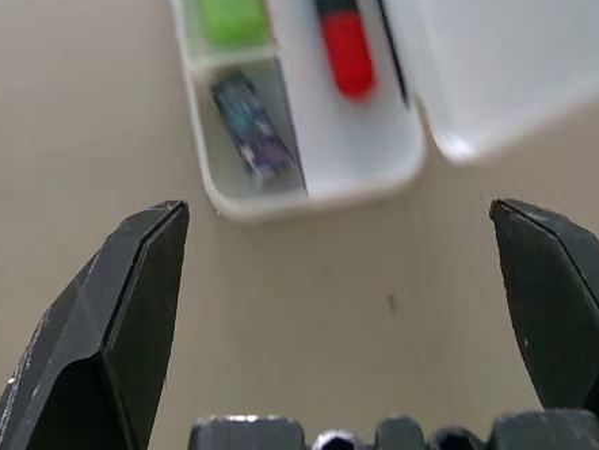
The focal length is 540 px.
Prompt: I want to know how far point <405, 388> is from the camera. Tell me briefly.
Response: 7.8 in or so.

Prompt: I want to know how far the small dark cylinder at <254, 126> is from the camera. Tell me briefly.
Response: 8.1 in or so.

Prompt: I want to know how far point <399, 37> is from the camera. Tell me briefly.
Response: 8.2 in or so.

